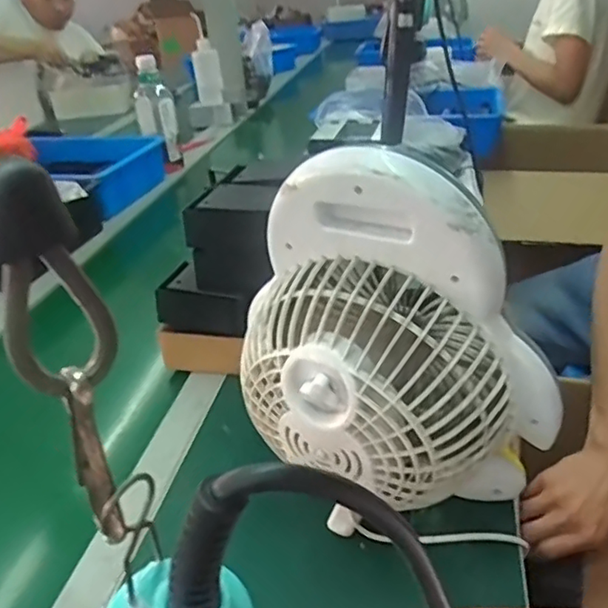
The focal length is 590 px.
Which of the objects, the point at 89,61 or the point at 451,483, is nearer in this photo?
the point at 451,483

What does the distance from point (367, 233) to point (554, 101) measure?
1.57 meters

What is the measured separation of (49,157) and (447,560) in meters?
1.22

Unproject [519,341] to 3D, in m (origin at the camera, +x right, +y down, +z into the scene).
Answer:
(0.147, 0.025, 0.401)

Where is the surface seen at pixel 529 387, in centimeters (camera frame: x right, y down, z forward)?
(15.7, 5.8, 40.9)

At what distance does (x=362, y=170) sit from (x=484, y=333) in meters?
0.14

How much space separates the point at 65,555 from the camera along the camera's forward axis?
919 millimetres

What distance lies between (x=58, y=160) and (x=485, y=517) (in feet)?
3.98

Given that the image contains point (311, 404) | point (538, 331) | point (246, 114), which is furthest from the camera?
point (246, 114)

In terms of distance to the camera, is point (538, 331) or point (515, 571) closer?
point (515, 571)

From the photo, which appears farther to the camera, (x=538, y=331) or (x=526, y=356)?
(x=538, y=331)

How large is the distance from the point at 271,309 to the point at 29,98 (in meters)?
2.04

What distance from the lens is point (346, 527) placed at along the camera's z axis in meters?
0.47

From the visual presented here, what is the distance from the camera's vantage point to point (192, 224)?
59.0 cm

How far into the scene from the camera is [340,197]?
15.25 inches

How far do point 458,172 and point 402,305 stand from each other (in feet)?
2.54

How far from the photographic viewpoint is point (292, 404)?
40.5 centimetres

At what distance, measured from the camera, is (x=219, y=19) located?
1655 mm

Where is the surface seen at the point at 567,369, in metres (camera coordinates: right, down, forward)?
(0.465, 0.115, 1.037)

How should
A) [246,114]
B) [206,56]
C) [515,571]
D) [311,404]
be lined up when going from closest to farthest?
1. [311,404]
2. [515,571]
3. [206,56]
4. [246,114]

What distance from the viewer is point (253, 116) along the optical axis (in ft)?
6.35

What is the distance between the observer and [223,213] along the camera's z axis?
0.57 m

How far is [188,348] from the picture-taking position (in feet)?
2.14
